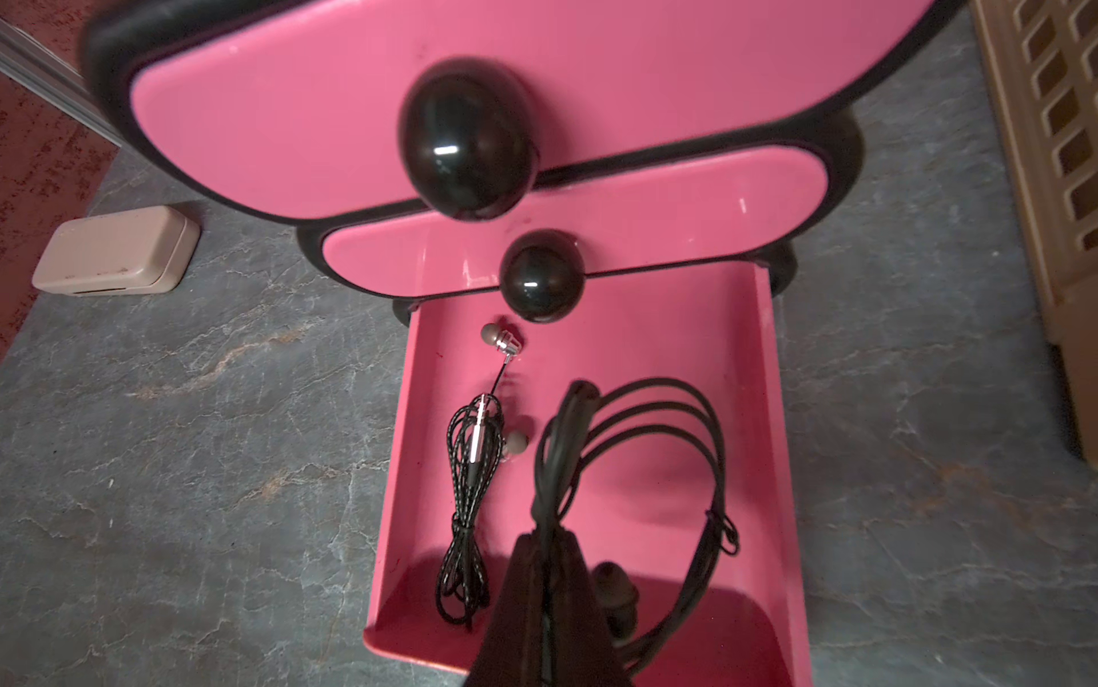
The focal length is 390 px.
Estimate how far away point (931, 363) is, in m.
0.177
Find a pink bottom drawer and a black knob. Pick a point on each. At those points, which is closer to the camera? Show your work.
Pink bottom drawer: pixel (684, 323), depth ≈ 19.8 cm
Black knob: pixel (463, 137), depth ≈ 7.5 cm
Compare the depths: 7.5 < 19.8
Closer: black knob
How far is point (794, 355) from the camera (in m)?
0.193
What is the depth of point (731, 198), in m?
0.118
